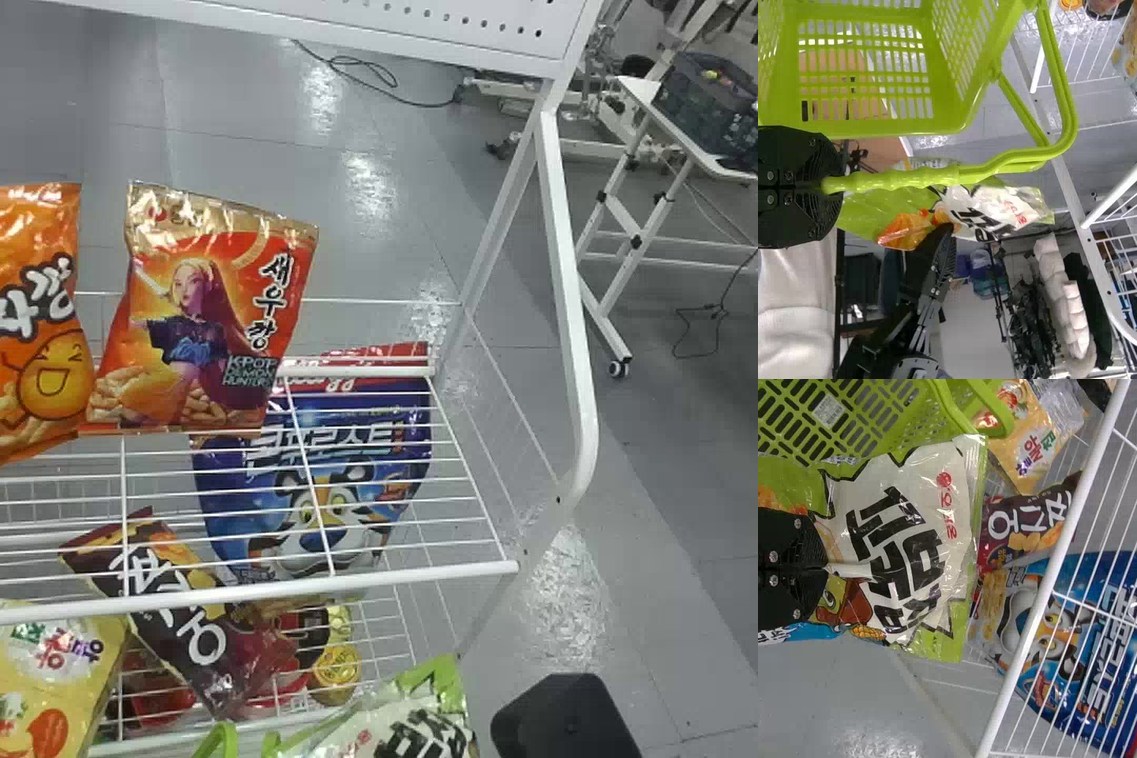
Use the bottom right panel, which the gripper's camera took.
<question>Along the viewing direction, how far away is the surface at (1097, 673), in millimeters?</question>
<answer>426</answer>
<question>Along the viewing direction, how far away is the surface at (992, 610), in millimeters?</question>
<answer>541</answer>
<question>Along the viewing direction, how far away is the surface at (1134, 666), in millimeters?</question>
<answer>411</answer>
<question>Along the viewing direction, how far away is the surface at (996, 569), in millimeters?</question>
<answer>566</answer>
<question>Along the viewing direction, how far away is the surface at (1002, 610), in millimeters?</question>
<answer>527</answer>
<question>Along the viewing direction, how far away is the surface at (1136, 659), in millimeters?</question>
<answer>410</answer>
